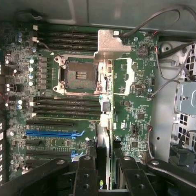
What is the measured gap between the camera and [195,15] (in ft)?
0.704

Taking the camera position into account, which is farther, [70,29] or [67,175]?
[70,29]

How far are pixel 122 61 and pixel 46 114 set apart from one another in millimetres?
177

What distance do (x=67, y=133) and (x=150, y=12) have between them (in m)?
0.248

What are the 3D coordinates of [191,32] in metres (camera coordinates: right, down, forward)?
(0.177, -0.123, 0.306)

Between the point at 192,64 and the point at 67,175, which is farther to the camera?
the point at 192,64

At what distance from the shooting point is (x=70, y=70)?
0.994 feet

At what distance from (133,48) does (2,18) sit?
243mm

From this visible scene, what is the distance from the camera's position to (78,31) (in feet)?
0.979

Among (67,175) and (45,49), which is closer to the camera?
(67,175)

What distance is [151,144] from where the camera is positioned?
0.342 meters

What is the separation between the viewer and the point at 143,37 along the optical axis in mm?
306

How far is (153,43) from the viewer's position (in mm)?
309

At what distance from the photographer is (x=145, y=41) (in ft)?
1.009

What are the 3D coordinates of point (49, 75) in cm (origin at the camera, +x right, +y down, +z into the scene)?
(-9.2, -4.2, 30.3)

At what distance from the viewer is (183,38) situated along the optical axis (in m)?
0.325

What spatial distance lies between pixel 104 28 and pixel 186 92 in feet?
0.595
